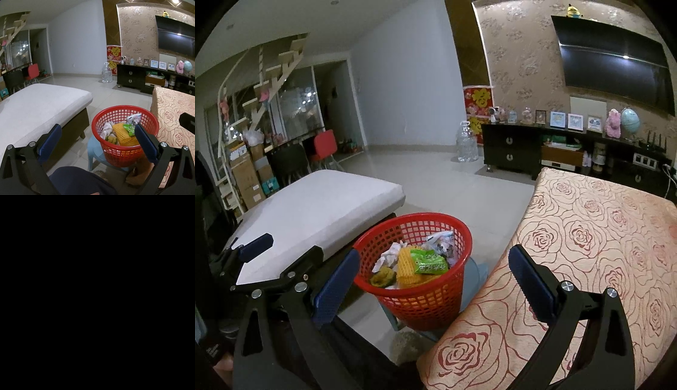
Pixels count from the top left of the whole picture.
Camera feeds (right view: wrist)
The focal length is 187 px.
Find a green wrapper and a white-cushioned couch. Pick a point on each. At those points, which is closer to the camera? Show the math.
Green wrapper: at (429, 264), depth ≈ 29.7 cm
White-cushioned couch: at (316, 204), depth ≈ 57.3 cm
Compare the depths: 29.7 < 57.3
Closer to the camera: green wrapper
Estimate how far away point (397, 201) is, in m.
0.63
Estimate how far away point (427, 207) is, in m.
1.30
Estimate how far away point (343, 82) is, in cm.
308.4
